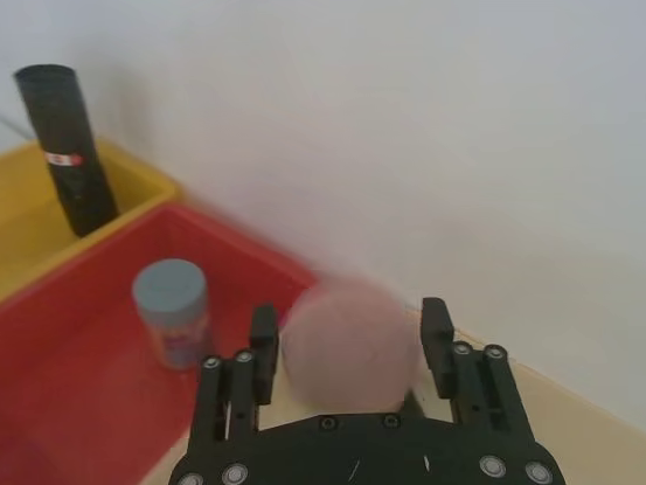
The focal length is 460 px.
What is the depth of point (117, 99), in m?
0.434
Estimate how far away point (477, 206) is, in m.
0.267
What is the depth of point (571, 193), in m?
0.231
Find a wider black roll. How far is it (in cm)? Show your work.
Pixel: (50, 89)
Endpoints: (45, 154), (92, 137)
Size in pixels = sqrt((92 - 45)^2 + (154 - 137)^2) = 50 px
Physical size: about 4.1 cm
Distance = focal length * physical size / size in pixels = 460 * 4.1 / 50 = 37.7 cm
